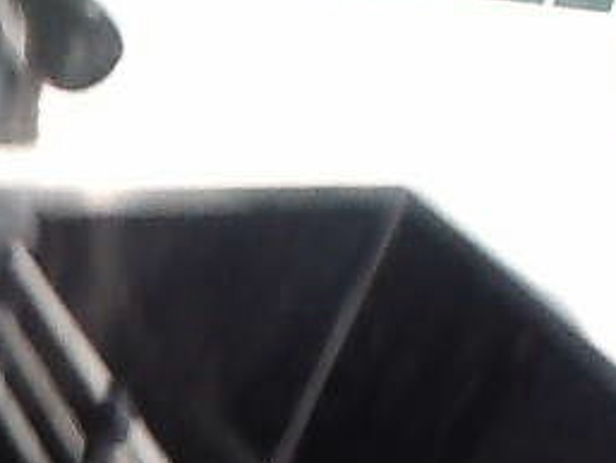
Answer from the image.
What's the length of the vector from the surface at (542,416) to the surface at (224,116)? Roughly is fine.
Approximately 24 cm.
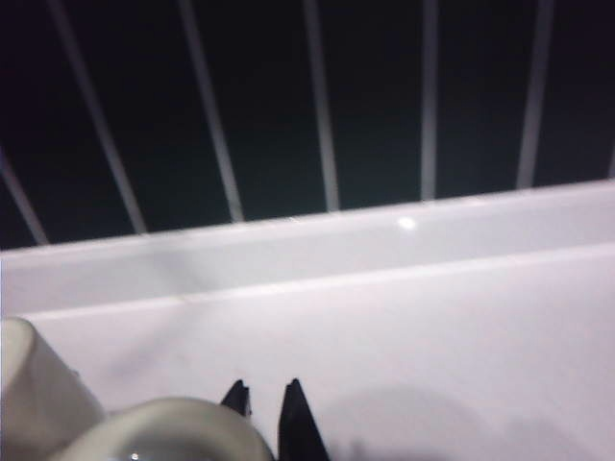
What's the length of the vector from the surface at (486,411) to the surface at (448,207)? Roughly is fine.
Approximately 16 cm.
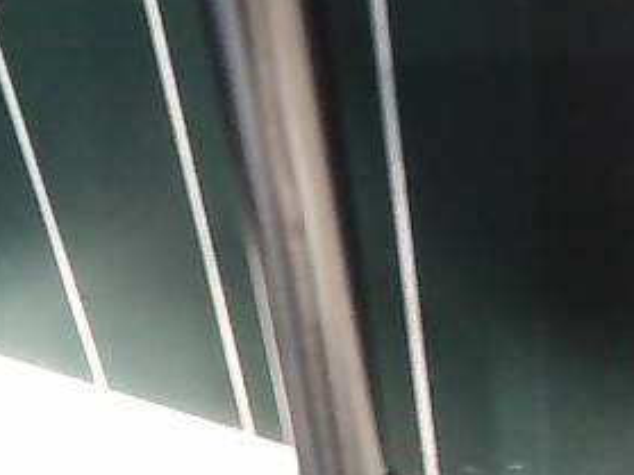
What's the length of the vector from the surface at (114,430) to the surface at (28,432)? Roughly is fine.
Approximately 5 cm.
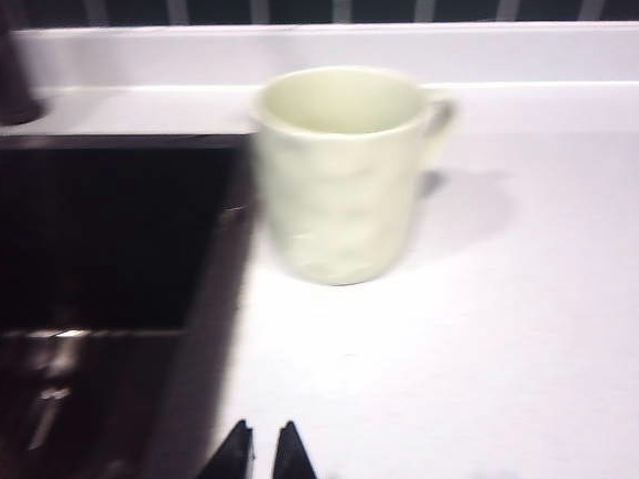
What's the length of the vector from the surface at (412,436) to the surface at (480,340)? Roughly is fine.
Approximately 6 cm.
